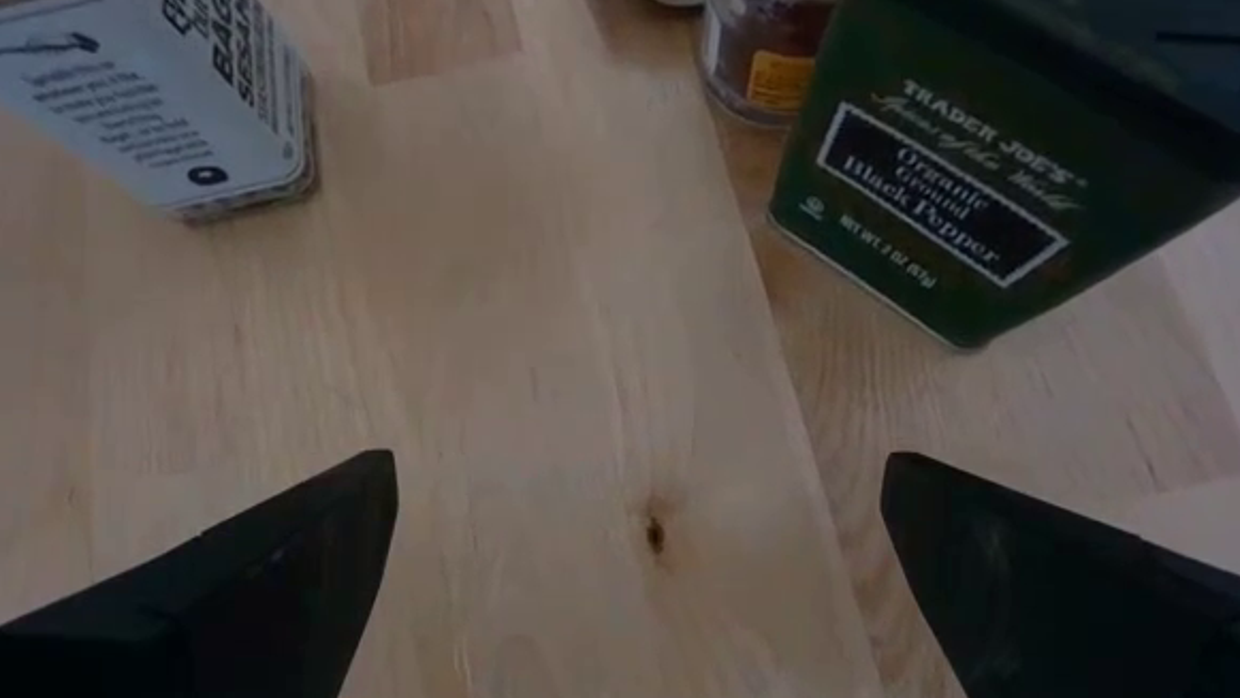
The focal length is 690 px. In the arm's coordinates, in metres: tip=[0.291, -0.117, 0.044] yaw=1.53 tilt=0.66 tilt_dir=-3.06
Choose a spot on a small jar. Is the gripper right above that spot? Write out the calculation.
Small jar: pixel (769, 9)
Where the gripper would land: (648, 515)
Offset right in the image ≈ 0.028 m
Offset up in the image ≈ 0.094 m
Image right, in the arm's axes = (cos(yaw), sin(yaw)) = (cos(1.53), sin(1.53)) = (0.041, 0.999)
Image up, in the arm's axes = (-sin(yaw), cos(yaw)) = (-0.999, 0.041)
Move = offset right * image right + offset up * image up = 0.028 * (0.041, 0.999) + 0.094 * (-0.999, 0.041) = (-0.093, 0.032) m
Goal = tip + move = (0.291, -0.117) + (-0.093, 0.032) = (0.198, -0.085) m
Length of the move = sqrt((-0.093)^2 + 0.032^2) = 0.098 m
Lined up (within 0.02 m)? 0.098 >= 0.02, so no
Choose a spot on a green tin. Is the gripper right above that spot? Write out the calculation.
Green tin: pixel (1025, 135)
Where the gripper would land: (648, 515)
Offset right in the image ≈ 0.055 m
Offset up in the image ≈ 0.044 m
Image right, in the arm's axes = (cos(yaw), sin(yaw)) = (cos(1.53), sin(1.53)) = (0.041, 0.999)
Image up, in the arm's axes = (-sin(yaw), cos(yaw)) = (-0.999, 0.041)
Move = offset right * image right + offset up * image up = 0.055 * (0.041, 0.999) + 0.044 * (-0.999, 0.041) = (-0.042, 0.057) m
Goal = tip + move = (0.291, -0.117) + (-0.042, 0.057) = (0.249, -0.060) m
Length of the move = sqrt((-0.042)^2 + 0.057^2) = 0.071 m
Lined up (within 0.02 m)? 0.071 >= 0.02, so no
